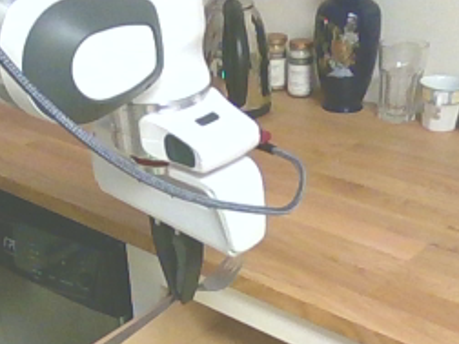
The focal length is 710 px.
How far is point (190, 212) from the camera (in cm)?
60.7
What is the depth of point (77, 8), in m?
0.45
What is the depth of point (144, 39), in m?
0.49
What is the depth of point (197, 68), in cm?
55.9
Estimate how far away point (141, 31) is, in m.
0.48
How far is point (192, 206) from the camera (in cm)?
60.2
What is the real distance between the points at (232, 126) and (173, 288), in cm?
20.0
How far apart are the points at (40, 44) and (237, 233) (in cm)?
20.9
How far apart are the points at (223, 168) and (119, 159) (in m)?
0.14
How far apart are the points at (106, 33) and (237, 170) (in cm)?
15.1
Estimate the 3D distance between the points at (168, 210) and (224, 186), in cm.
9.2
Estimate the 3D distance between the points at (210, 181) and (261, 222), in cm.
6.2
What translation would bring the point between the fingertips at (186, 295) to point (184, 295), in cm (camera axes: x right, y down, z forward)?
-0.1, 0.0, -1.7
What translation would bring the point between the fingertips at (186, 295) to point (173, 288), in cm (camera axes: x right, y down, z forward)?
-1.2, -0.7, -1.1
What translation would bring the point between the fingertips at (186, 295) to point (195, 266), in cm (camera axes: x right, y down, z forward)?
1.0, -2.9, -2.9
